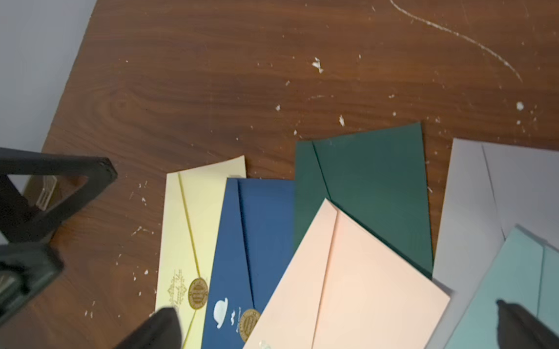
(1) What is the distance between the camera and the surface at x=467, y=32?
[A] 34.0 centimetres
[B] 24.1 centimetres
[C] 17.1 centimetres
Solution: [B]
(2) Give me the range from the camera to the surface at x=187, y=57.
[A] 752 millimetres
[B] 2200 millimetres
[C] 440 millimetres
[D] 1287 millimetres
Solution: [C]
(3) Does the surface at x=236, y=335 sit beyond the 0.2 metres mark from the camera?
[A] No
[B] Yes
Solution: [B]
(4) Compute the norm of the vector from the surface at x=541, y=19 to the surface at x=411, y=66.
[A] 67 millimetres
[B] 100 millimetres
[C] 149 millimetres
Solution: [B]
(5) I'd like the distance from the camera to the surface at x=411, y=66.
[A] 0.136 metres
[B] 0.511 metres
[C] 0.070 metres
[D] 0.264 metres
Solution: [D]
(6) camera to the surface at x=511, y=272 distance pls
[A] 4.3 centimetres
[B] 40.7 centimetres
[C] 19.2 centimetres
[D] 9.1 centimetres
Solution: [C]
